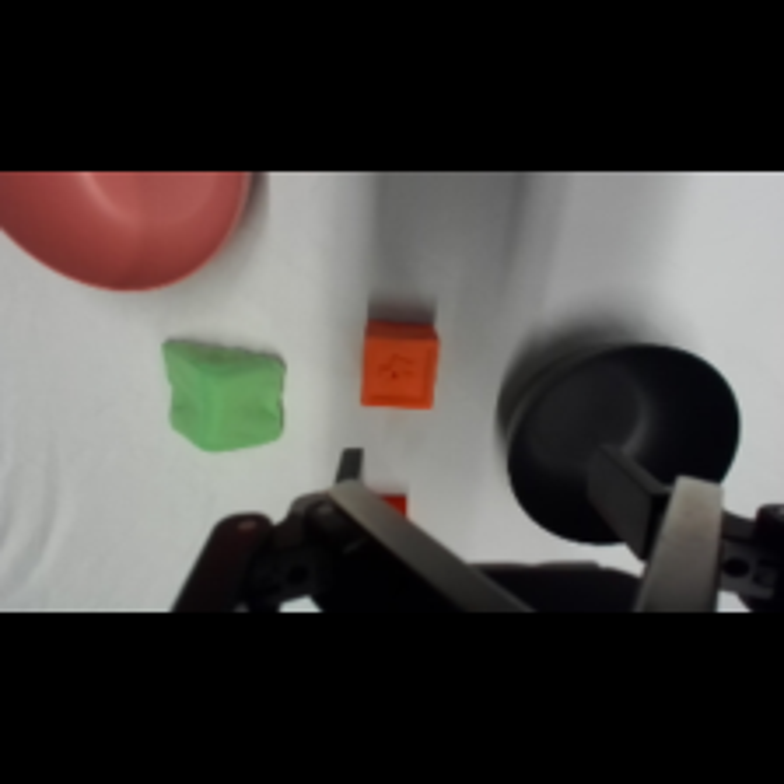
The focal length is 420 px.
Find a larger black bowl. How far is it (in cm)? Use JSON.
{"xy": [666, 411], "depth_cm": 36.8}
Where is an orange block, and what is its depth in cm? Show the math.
Position in the image: (400, 362)
Edge pixels: (398, 408), (403, 327)
Span in the image = √((403 - 398)² + (408 - 327)²) = 81 px
Actual span ≈ 6.1 cm
Distance = focal length · actual span / span in the image = 420 · 6.1 / 81 = 31.6 cm
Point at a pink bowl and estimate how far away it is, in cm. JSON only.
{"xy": [103, 229], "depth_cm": 30.7}
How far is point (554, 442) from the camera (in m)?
0.39
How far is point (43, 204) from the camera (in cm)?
28.6
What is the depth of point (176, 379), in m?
0.34
